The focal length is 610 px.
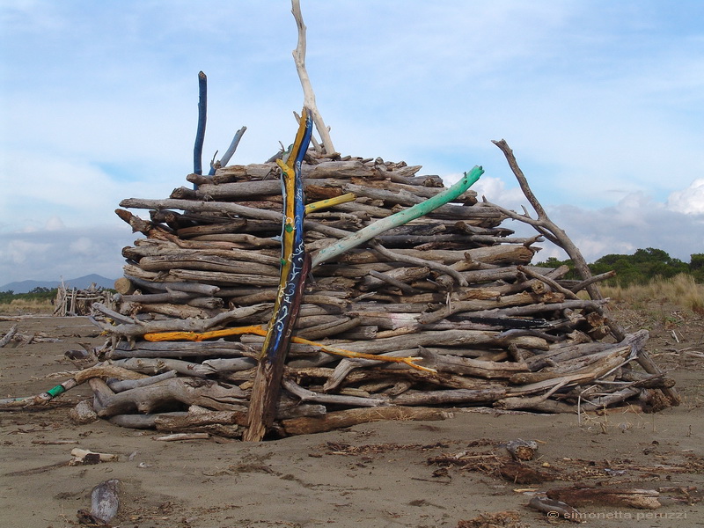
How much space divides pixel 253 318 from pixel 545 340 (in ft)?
10.5

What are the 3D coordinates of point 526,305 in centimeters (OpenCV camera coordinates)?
(194, 47, 684)

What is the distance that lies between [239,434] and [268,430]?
27 cm

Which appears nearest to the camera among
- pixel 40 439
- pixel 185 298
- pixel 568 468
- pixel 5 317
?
pixel 568 468

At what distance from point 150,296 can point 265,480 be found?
11.3 feet

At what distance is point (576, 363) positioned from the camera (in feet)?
21.3

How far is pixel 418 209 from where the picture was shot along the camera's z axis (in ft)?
21.1

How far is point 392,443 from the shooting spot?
16.3ft

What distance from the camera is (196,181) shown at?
7164 millimetres

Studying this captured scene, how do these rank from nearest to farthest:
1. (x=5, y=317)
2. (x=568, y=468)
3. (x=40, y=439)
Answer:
(x=568, y=468), (x=40, y=439), (x=5, y=317)

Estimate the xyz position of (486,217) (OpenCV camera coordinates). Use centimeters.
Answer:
(161, -55, 738)

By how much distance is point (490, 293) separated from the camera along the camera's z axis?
6645 mm

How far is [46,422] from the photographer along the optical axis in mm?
6520

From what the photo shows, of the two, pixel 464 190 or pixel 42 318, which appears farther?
pixel 42 318

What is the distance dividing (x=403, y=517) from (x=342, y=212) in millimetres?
3884

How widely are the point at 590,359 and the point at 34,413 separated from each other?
620 centimetres

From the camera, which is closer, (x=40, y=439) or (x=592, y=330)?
(x=40, y=439)

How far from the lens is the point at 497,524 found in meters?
3.17

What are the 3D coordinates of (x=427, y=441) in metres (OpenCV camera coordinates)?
(0.61, 1.45, 5.01)

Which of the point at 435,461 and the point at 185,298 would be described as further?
the point at 185,298

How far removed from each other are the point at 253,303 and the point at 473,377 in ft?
7.93

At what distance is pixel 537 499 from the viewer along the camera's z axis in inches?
135

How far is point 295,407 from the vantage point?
19.1ft
